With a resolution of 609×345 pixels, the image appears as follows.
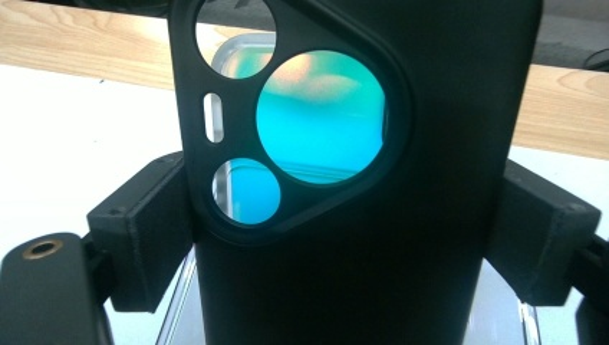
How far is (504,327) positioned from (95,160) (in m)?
0.248

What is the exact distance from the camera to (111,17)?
308mm

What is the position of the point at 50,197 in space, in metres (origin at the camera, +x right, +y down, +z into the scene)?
(-0.154, 0.016, 0.189)

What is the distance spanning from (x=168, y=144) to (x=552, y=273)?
7.96 inches

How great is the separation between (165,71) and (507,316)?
0.293 meters

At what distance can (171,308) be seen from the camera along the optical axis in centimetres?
15.6

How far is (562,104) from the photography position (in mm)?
239

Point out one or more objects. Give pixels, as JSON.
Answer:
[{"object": "black phone case", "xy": [433, 108]}]

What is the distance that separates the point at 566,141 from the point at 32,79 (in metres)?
0.403

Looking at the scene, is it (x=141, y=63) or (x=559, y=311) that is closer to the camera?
(x=559, y=311)

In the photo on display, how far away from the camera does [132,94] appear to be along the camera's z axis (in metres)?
0.228

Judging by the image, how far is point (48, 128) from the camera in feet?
0.707

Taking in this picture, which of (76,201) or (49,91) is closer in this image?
(76,201)

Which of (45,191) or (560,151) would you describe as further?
(560,151)

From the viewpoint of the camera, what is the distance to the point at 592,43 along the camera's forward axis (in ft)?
3.926

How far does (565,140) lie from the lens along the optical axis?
0.223 m

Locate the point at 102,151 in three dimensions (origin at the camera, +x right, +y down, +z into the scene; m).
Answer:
(-0.132, -0.013, 0.204)

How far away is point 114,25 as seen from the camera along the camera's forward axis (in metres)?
0.302
